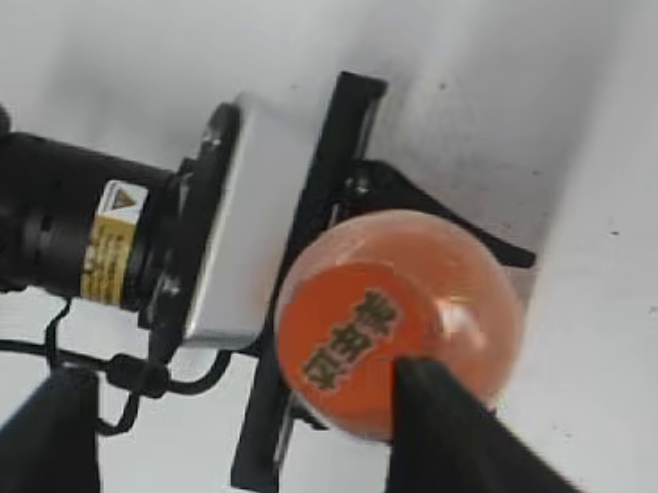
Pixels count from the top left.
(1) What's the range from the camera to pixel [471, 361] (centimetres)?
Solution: 18.6
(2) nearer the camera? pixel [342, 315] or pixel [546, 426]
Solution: pixel [342, 315]
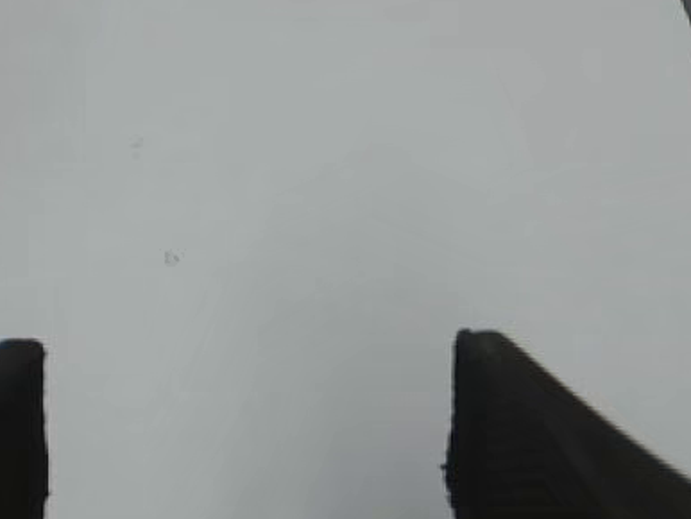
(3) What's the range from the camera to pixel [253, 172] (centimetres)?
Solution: 47.7
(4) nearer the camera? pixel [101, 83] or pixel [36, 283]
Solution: pixel [36, 283]
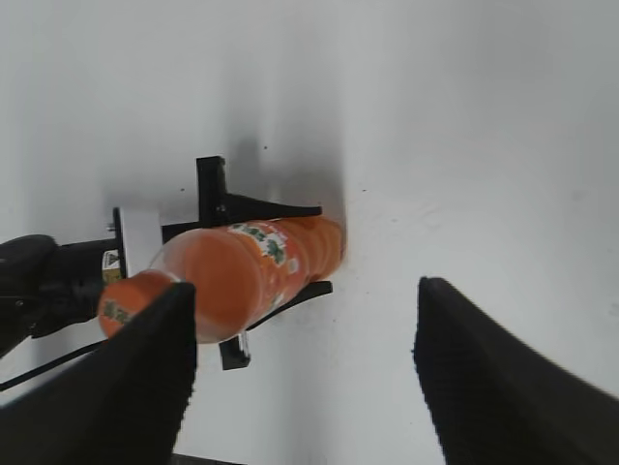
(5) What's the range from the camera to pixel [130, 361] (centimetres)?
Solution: 8.2
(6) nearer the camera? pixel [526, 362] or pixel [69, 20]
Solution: pixel [526, 362]
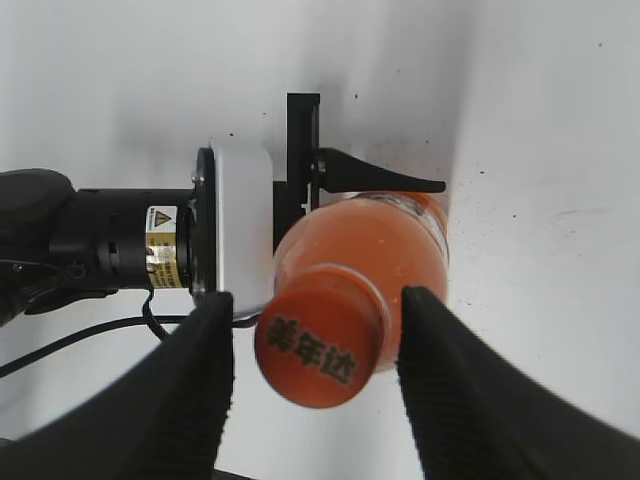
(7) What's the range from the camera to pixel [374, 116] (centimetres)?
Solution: 33.4
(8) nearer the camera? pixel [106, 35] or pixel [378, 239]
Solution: pixel [378, 239]
